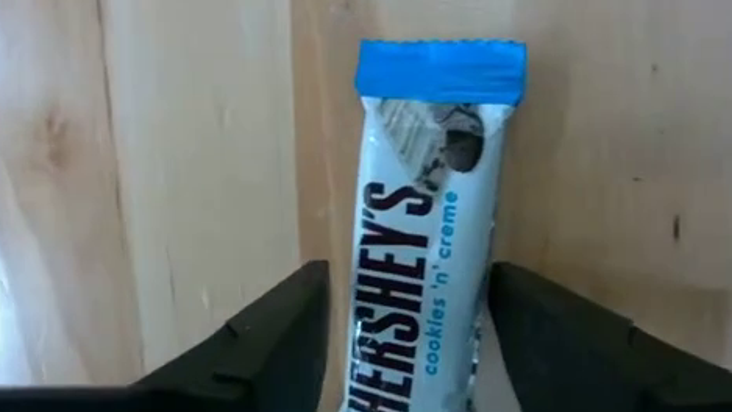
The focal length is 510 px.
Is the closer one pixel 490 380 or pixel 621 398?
pixel 621 398

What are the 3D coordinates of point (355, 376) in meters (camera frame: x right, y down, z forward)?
(-0.002, 0.035, 0.104)

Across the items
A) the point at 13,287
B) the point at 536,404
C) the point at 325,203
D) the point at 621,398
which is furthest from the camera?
the point at 13,287

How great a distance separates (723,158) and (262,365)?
3.55 inches

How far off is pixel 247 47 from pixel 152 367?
3.26 inches

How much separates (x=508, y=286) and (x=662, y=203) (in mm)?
34

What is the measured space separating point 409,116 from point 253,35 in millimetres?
41

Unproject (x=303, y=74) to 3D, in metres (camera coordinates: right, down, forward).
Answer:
(-0.013, -0.028, 0.106)

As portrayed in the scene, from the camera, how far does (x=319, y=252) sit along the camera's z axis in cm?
11.3

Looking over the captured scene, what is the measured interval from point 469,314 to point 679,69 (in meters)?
0.060

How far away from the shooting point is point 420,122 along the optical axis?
0.089 meters

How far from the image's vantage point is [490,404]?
0.113 meters

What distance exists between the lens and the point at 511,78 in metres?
0.084

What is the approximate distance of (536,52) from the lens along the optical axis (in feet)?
0.316

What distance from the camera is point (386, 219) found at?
96 millimetres

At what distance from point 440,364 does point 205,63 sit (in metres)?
0.080

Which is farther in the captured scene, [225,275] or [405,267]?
[225,275]

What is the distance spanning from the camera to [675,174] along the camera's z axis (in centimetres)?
9.6

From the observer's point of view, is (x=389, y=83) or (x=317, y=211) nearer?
(x=389, y=83)

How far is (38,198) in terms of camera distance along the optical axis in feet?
0.411

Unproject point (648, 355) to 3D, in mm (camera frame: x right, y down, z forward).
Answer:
(37, 20, 67)

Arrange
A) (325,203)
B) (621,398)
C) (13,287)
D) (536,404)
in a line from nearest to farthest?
(621,398) < (536,404) < (325,203) < (13,287)

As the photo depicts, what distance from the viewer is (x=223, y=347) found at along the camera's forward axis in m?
0.067
